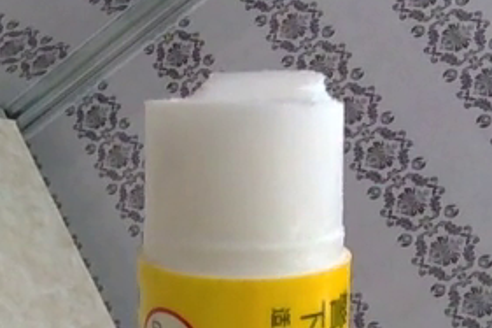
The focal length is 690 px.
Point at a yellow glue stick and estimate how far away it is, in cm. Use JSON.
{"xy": [246, 258], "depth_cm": 7.3}
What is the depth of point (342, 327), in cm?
8.1
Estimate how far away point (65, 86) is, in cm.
86.9
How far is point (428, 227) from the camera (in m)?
0.716
